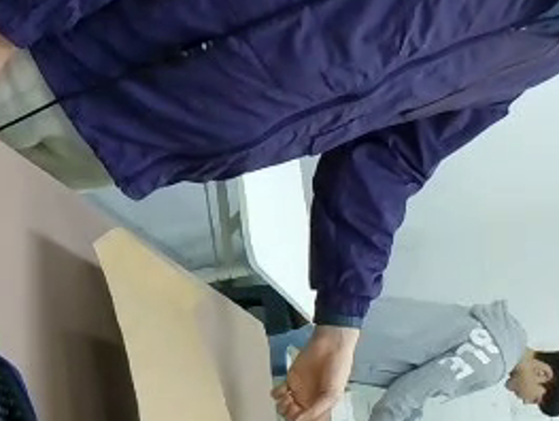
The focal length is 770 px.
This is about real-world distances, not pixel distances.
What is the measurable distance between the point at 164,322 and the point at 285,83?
24.8 cm

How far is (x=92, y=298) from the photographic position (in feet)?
2.34

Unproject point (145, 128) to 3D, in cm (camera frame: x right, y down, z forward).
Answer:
(-13.1, -8.3, 76.1)

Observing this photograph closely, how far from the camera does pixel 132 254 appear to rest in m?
0.67

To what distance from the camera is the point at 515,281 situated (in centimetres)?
361.3

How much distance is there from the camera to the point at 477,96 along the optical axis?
0.84m

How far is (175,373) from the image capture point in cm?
67.0

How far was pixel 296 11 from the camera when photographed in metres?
0.67

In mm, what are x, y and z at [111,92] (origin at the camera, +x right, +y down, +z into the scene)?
(-159, -117, 731)

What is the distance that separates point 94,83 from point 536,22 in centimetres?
44.0

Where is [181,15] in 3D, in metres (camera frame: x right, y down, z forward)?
(-0.083, -0.176, 0.675)

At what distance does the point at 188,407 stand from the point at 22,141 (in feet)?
1.07

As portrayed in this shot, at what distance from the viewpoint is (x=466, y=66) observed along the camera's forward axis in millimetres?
765

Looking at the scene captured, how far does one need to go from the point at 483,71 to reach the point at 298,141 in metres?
0.21

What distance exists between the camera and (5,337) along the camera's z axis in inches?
21.86

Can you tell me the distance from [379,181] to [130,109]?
1.119 ft

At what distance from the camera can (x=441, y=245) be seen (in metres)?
3.75
